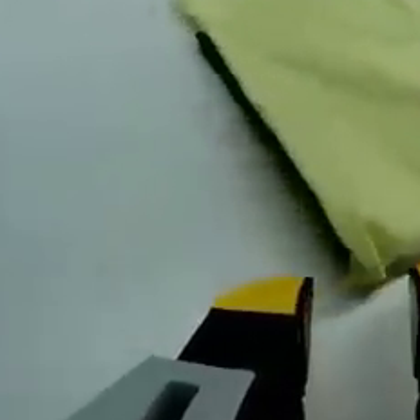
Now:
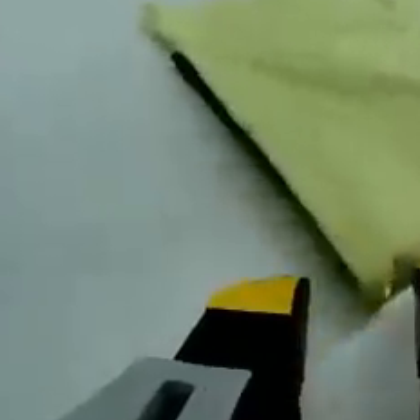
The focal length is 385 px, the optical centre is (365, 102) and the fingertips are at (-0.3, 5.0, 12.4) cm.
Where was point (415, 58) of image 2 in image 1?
out of view
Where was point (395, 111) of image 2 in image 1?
[409, 119]
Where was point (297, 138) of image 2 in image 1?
[314, 133]
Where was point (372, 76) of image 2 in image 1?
[390, 84]
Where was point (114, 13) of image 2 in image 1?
out of view
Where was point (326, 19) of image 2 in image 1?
[351, 22]
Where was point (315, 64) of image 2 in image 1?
[337, 64]
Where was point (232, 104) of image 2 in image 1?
[254, 93]
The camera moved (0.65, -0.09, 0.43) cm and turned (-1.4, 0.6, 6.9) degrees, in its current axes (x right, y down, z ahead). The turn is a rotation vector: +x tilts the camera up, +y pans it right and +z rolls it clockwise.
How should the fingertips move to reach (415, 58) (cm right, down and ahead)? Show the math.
Match in image 1: out of view, so can't triangulate
Depth: about 24.0 cm
Right of the camera = (x - centre x) * depth / focal length = (415 - 365) * 24.0 / 385 = 3.1 cm
Down from the camera = (y - centre y) * depth / focal length = (58 - 102) * 24.0 / 385 = -2.7 cm
Offset = (right, down, depth) - fingertips = (3.1, -2.7, 24.0) - (-0.3, 5.0, 12.4) = (3.4, -7.7, 11.6) cm
Between the fingers? no
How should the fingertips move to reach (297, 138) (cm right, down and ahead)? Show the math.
Match in image 1: (314, 133)
Lens distortion: small
With the camera's turn undone = (314, 133) rotated by (1.4, -0.6, -6.9) degrees = (314, 130)
Disparity in x = 314 - 297 = 17 px
Pixels from centre = 314 - 365 = -51 px
Depth = (focal length * move right - pixels from centre * move ahead) / disparity = (385 * 0.65 - (-51) * 0.43) / 17 = (250.25 - (-21.93)) / 17 = 272.18 / 17 = 16.0 cm
Right of the camera = (x - centre x) * depth / focal length = (297 - 365) * 16.0 / 385 = -2.8 cm
Down from the camera = (y - centre y) * depth / focal length = (138 - 102) * 16.0 / 385 = 1.5 cm
Offset = (right, down, depth) - fingertips = (-2.8, 1.5, 16.0) - (-0.3, 5.0, 12.4) = (-2.5, -3.5, 3.6) cm
Between the fingers? no
